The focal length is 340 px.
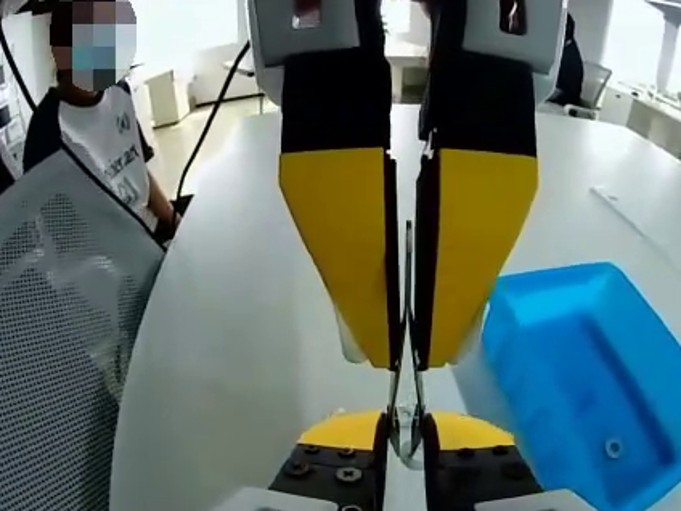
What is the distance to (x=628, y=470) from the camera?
0.395ft

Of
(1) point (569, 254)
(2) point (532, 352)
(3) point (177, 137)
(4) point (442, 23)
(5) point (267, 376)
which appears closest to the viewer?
(4) point (442, 23)

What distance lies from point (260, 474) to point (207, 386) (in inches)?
2.92

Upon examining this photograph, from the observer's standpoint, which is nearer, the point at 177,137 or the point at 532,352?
the point at 532,352

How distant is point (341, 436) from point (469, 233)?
6.5 cm

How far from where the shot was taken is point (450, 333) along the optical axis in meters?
0.068

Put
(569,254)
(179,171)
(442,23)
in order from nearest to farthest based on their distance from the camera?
(442,23), (569,254), (179,171)

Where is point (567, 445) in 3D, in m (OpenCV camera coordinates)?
(0.104, 0.094, 0.117)

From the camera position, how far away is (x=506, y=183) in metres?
0.059

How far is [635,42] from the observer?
98.59 inches

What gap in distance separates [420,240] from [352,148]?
0.077 ft

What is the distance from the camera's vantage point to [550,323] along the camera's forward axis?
0.726ft

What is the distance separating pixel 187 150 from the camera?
9.339 feet

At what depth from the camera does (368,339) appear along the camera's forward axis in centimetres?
7.1

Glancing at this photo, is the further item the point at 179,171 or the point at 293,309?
the point at 179,171

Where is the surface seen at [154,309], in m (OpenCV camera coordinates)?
(-0.169, 0.046, 0.271)

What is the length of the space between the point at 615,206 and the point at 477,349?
1.166 feet

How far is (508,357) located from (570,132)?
0.736 m

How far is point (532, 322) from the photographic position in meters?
0.221

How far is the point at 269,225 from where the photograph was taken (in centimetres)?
36.0

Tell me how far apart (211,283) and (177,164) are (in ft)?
8.989

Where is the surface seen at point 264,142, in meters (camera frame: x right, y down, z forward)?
(-0.143, -0.201, 0.580)

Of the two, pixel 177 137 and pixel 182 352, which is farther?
pixel 177 137
